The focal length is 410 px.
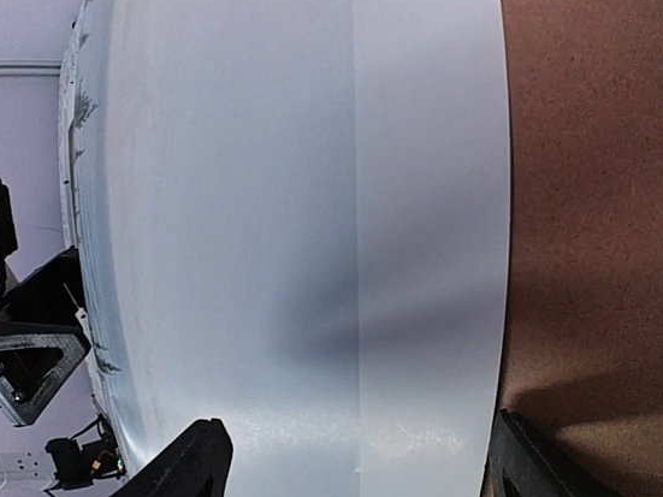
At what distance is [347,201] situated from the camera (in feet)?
0.408

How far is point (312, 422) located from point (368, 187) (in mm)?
97

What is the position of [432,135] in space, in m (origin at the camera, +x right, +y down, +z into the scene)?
(0.026, -0.029, 0.100)

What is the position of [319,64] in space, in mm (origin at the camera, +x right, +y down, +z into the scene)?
(-4, -60, 125)

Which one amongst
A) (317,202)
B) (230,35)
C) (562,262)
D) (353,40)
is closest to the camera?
(562,262)

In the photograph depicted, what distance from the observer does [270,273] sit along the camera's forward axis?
0.522 ft

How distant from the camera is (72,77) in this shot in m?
0.532

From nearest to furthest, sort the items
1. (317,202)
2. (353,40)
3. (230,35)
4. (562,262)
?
(562,262) → (353,40) → (317,202) → (230,35)

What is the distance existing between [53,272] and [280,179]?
0.236 m

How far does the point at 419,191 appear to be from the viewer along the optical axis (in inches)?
4.16

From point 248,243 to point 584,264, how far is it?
4.99 inches

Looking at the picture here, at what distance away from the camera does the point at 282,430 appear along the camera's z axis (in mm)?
171

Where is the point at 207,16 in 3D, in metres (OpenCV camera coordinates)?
(-0.063, -0.113, 0.174)

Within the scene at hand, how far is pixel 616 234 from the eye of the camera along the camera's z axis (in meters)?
0.071

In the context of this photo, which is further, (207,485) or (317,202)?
(317,202)

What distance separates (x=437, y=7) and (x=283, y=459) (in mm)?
189

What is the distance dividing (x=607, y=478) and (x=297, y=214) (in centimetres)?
12.5

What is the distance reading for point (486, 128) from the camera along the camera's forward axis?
8.9 cm

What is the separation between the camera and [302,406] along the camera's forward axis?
0.157 metres

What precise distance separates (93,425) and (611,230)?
2.847 ft

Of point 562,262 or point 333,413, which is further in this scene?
point 333,413

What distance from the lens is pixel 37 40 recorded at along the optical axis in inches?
23.30

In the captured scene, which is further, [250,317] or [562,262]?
[250,317]
